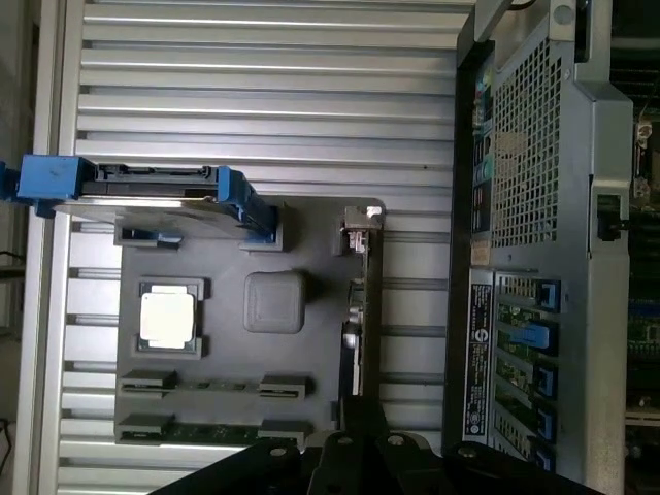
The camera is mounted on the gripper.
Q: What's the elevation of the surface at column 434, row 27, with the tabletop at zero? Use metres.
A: ~0.000 m
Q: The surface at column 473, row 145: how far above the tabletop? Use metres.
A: ~0.020 m
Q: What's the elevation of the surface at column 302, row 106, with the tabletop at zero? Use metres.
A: ~0.000 m
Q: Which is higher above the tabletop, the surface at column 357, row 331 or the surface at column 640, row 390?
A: the surface at column 357, row 331
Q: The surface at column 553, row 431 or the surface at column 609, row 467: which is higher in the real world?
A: the surface at column 609, row 467
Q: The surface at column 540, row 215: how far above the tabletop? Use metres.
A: ~0.126 m
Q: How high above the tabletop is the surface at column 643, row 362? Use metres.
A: ~0.016 m
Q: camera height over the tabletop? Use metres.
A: ~0.340 m
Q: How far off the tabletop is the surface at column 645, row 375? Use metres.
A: ~0.017 m
